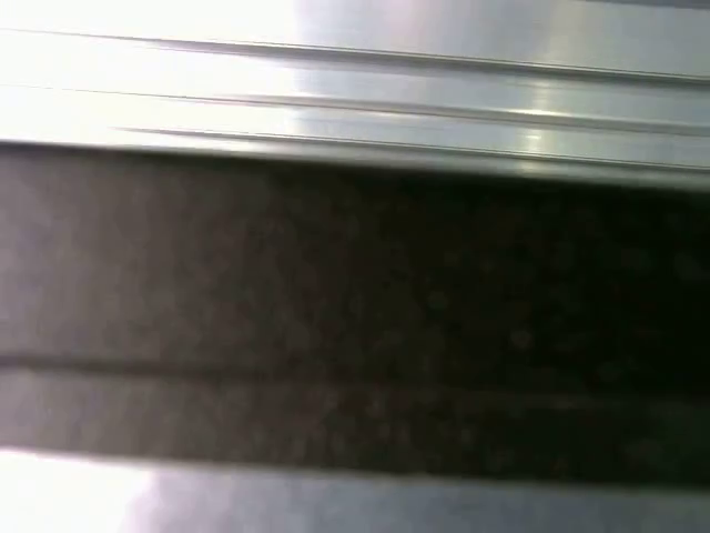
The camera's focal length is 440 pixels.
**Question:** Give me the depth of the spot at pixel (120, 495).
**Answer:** 17.0cm

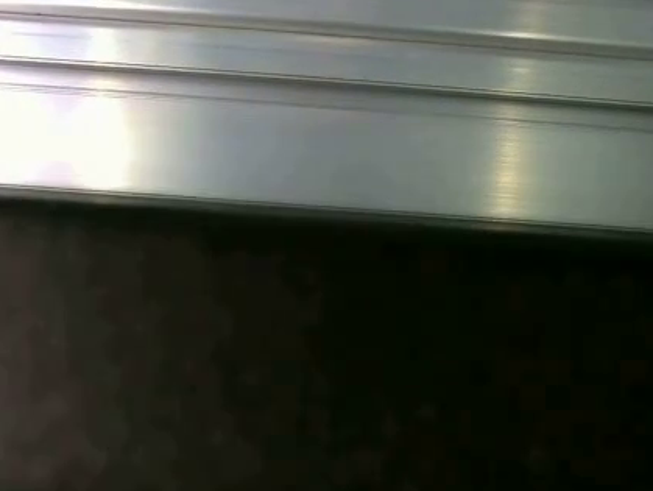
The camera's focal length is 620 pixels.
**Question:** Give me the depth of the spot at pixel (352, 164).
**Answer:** 19.3cm

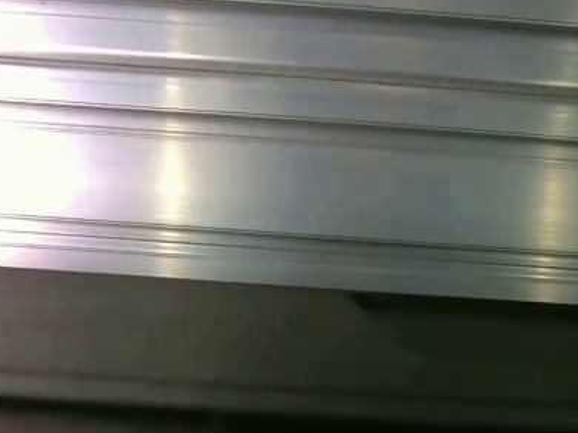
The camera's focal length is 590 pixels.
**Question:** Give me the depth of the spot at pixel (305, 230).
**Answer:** 22.5cm

